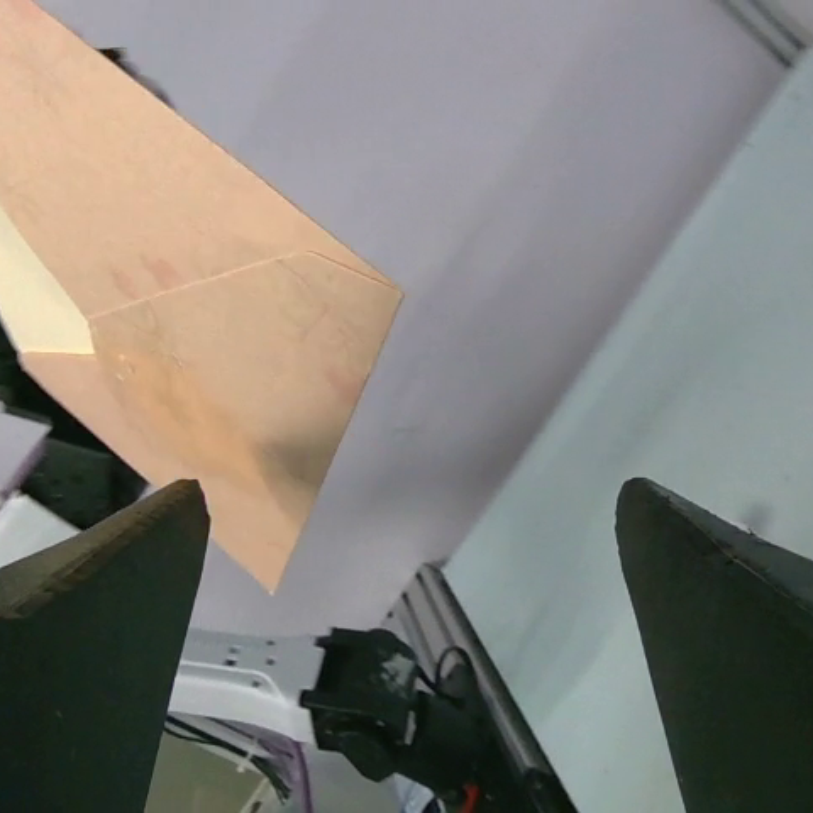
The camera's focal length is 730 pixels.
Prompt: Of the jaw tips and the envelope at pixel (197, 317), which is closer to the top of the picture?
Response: the envelope at pixel (197, 317)

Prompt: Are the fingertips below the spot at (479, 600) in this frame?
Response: no

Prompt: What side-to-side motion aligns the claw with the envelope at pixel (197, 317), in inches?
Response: 1.7 inches to the left

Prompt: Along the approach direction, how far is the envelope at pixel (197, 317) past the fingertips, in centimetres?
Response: 2.9 centimetres

